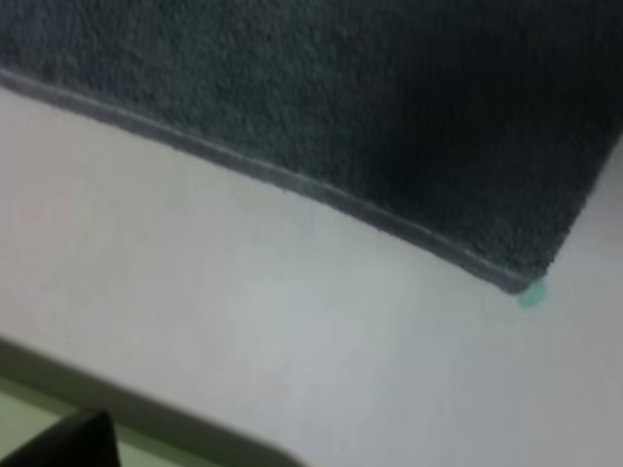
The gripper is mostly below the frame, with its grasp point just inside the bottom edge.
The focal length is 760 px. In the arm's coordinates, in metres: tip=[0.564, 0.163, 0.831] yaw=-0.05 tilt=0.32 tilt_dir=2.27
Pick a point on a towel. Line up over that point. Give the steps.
Towel: pixel (370, 80)
Going straight down, the gripper lands at: (484, 326)
Gap right in the image ≈ -0.030 m
Gap up in the image ≈ 0.067 m
Image right, in the arm's axes = (cos(yaw), sin(yaw)) = (cos(-0.05), sin(-0.05)) = (0.999, -0.050)
Image up, in the arm's axes = (-sin(yaw), cos(yaw)) = (0.050, 0.999)
Move = gap right × image right + gap up × image up = -0.030 × (0.999, -0.050) + 0.067 × (0.050, 0.999) = (-0.027, 0.068) m
New position = tip + move = (0.564, 0.163) + (-0.027, 0.068) = (0.537, 0.231) m
Distance to move = √((-0.027)² + 0.068²) = 0.073 m
Already lined up (within 0.02 m)? 0.073 ≥ 0.02, so no
